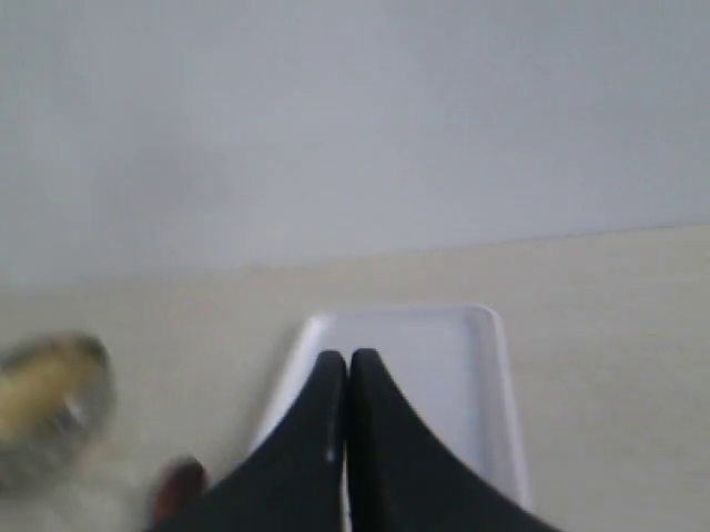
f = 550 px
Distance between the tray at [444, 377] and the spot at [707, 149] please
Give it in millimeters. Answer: ~409 millimeters.
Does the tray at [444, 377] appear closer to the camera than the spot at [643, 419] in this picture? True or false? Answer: False.
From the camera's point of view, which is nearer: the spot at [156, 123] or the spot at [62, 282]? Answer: The spot at [156, 123].
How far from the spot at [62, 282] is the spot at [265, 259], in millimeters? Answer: ~292 millimeters.
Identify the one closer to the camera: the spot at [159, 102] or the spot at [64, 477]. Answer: The spot at [64, 477].
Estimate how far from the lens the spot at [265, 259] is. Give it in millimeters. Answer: ~723 millimeters.
